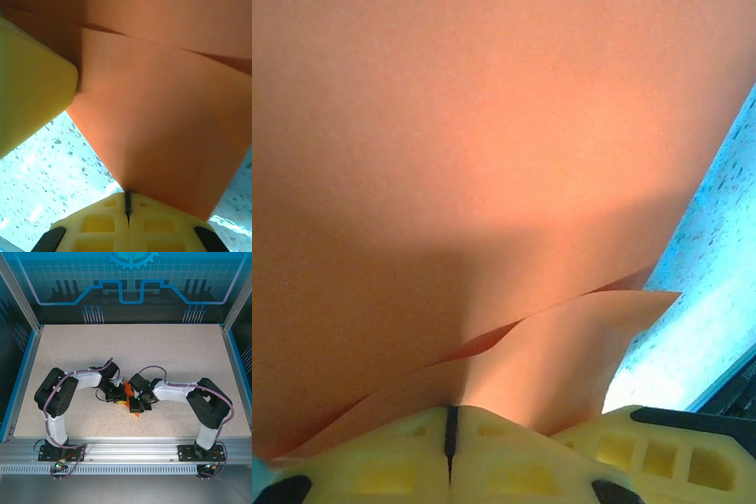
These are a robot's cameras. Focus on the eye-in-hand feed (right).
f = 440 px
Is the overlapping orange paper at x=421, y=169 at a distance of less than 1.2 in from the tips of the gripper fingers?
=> no
